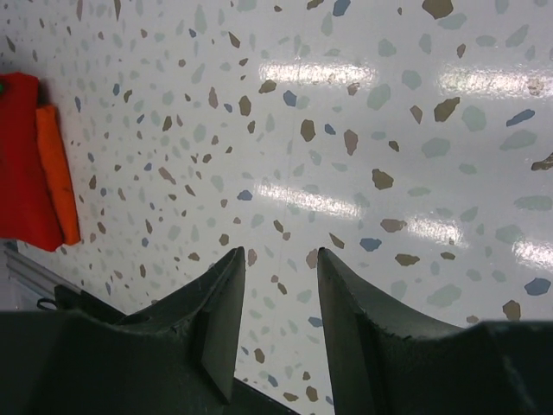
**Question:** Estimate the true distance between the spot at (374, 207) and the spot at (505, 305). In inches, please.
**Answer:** Just about 4.7 inches.

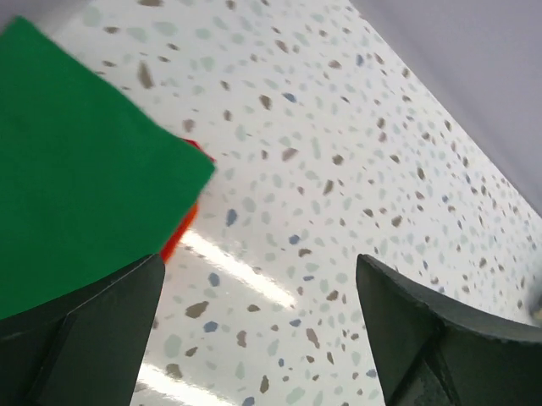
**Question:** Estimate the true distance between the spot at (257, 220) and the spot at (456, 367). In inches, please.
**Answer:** Just about 13.5 inches.

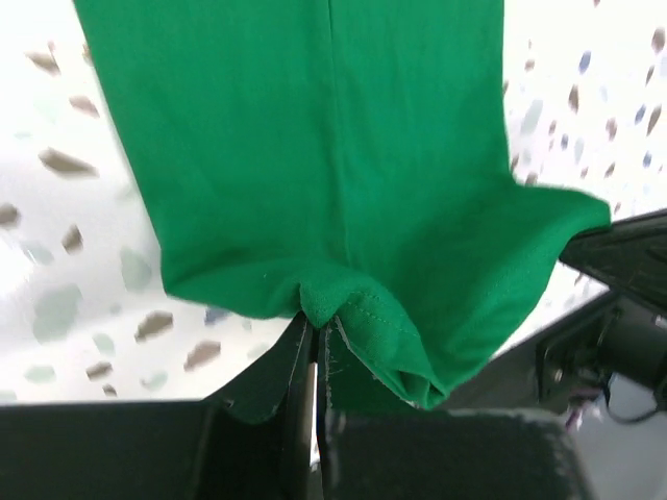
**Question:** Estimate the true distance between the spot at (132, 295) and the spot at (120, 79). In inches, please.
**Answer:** Just about 3.7 inches.

